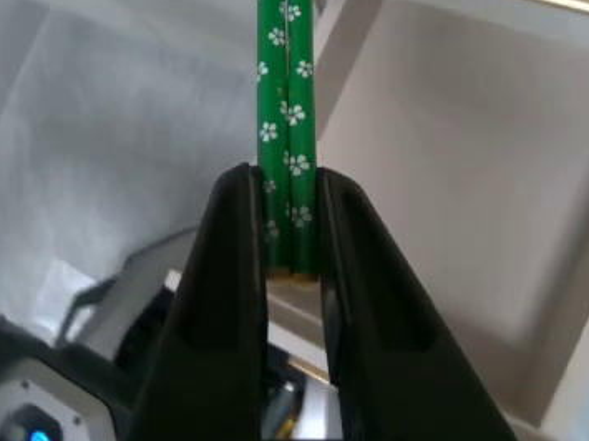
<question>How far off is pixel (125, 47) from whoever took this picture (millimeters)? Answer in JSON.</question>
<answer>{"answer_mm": 1165}</answer>
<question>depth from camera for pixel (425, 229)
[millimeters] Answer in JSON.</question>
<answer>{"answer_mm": 668}</answer>
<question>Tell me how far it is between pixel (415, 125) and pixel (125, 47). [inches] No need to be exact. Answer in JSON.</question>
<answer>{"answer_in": 30}</answer>
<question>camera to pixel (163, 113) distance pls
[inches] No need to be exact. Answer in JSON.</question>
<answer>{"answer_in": 45}</answer>
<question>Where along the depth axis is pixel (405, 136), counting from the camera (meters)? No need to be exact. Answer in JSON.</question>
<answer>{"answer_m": 0.68}</answer>
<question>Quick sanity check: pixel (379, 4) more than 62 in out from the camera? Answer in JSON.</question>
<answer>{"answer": false}</answer>
